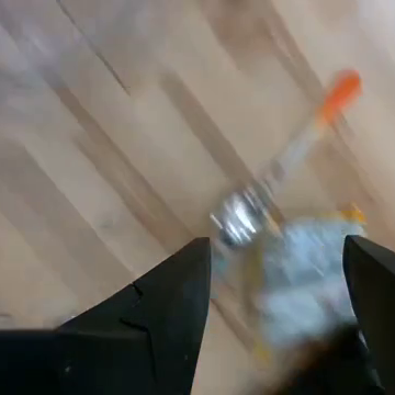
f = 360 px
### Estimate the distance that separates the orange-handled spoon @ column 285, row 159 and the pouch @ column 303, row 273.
10.5 cm.

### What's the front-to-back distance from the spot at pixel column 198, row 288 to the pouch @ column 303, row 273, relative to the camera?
22.9 cm.

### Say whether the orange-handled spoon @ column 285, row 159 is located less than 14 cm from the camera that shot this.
No.

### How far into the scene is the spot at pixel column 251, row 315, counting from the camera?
31.8 cm.

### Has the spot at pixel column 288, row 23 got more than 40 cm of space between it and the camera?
No.

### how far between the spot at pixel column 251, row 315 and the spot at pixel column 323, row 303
6.8 cm.

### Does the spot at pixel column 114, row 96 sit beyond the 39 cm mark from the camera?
No.

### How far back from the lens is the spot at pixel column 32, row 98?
29.7 cm.

